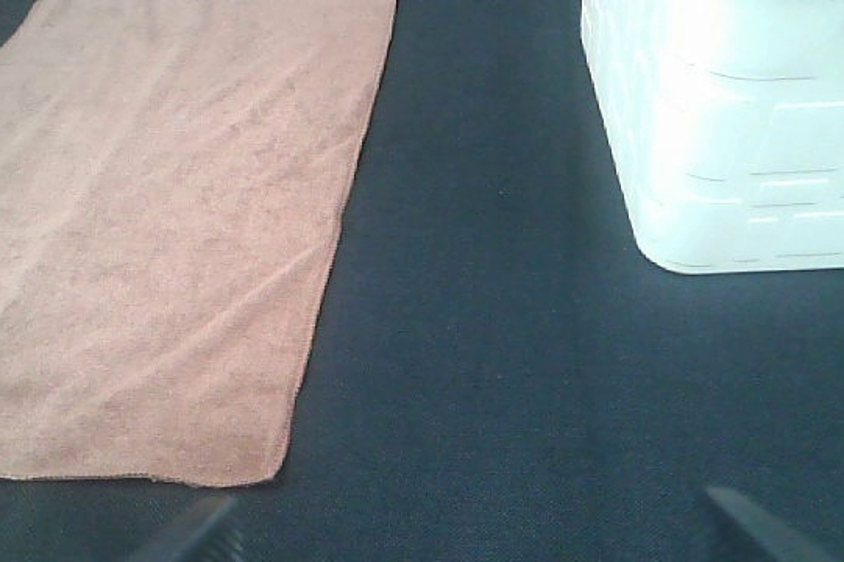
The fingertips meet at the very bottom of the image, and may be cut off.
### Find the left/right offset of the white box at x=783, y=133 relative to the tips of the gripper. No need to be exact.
right 17 cm

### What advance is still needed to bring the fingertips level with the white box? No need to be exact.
30 cm

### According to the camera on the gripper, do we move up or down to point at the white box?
up

